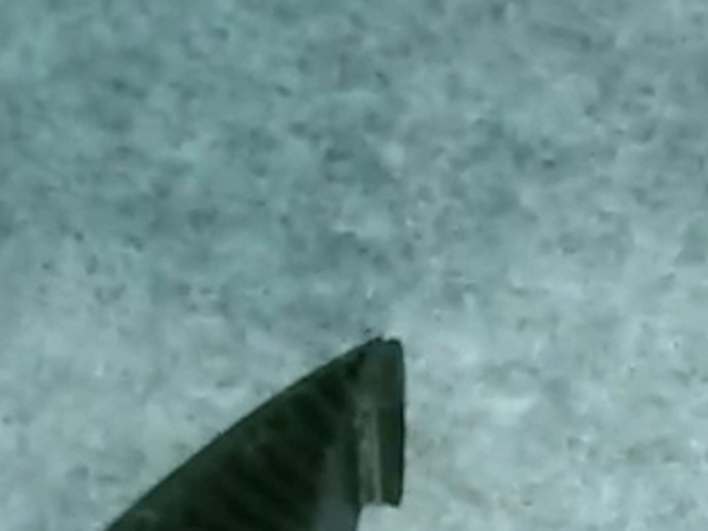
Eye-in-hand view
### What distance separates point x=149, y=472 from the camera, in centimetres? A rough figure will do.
14 cm

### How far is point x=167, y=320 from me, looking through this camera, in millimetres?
134 mm

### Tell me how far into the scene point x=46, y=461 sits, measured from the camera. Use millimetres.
142 mm

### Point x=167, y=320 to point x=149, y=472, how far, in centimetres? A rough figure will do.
2 cm

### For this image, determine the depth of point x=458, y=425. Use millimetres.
135 mm

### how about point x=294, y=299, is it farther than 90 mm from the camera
yes

